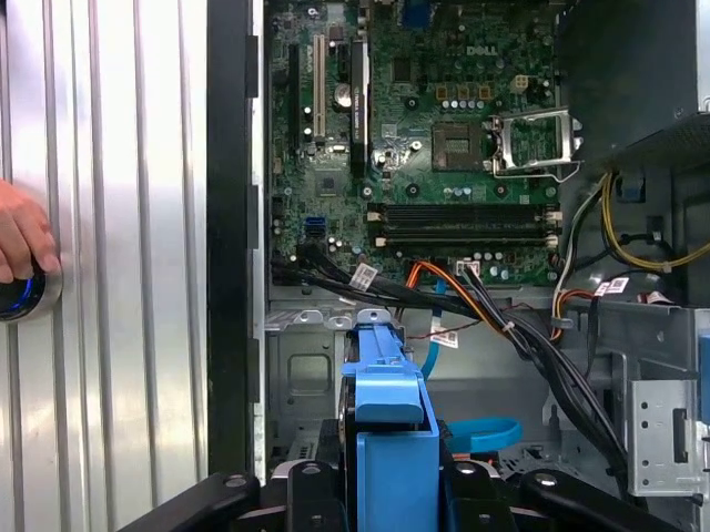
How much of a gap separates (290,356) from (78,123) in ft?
0.914

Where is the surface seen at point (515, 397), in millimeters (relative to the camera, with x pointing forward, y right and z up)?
(388, 144, -112)

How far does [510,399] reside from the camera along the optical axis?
1.274ft

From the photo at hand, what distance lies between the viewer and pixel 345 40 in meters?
0.371

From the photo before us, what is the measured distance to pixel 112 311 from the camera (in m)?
0.385

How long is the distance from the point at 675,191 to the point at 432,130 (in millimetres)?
222

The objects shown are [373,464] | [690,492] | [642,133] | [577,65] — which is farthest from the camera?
[577,65]

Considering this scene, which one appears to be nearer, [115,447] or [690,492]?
[690,492]

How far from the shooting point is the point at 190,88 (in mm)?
391

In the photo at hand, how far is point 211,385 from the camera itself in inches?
8.32

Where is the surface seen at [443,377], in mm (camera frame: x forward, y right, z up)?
(387, 80, -94)

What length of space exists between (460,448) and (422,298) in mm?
124

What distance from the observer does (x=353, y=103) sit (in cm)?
30.5

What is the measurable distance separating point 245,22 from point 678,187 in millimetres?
380

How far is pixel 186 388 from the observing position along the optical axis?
385mm

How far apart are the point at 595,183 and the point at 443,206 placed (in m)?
0.140

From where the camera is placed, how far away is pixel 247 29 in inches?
8.46

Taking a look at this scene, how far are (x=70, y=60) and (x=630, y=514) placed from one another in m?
0.490

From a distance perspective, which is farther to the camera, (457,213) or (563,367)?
(457,213)

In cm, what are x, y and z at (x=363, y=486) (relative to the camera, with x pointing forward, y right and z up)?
(11.3, 0.3, -5.6)

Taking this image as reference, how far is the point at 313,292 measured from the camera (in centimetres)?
37.7

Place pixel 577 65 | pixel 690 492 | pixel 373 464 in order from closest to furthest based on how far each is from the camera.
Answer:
pixel 373 464, pixel 690 492, pixel 577 65

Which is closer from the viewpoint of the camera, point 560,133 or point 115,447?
point 560,133
